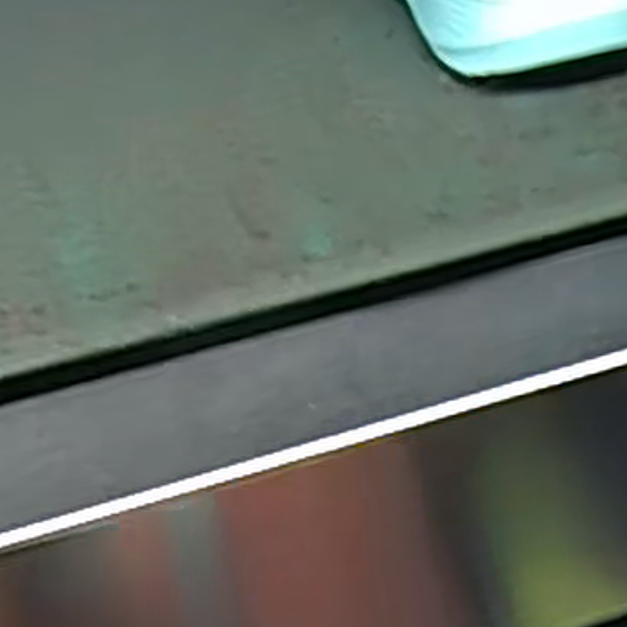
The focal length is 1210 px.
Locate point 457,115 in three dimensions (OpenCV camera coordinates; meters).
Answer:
(0.045, -0.062, 0.373)

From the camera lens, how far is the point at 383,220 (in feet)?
1.09

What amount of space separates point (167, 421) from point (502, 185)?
126 millimetres

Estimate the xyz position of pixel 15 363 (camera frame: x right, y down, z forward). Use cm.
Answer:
(-7.3, 1.2, 30.0)

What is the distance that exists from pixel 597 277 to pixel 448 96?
0.10 m

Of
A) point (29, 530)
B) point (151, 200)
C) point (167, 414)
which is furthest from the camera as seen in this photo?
point (151, 200)

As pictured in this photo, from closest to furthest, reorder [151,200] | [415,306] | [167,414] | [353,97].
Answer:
1. [167,414]
2. [415,306]
3. [151,200]
4. [353,97]

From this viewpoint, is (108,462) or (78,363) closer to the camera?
(108,462)

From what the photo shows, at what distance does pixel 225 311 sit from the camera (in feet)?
1.01

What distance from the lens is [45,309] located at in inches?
12.43

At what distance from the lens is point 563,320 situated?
11.37 inches

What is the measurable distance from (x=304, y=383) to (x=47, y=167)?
0.427ft

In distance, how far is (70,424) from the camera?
273 mm

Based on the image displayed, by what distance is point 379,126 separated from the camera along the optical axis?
369 mm

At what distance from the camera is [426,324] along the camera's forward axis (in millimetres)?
295

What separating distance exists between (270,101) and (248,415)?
0.15 meters

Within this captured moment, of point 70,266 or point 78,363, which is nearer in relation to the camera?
point 78,363

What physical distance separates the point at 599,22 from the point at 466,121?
0.05 m

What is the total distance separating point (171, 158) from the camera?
363mm

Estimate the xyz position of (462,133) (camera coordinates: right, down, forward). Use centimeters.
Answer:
(4.5, -5.5, 36.4)

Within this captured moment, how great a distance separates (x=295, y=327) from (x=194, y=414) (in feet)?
0.13

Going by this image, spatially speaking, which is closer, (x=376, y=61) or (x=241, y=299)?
(x=241, y=299)

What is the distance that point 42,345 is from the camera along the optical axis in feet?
1.00
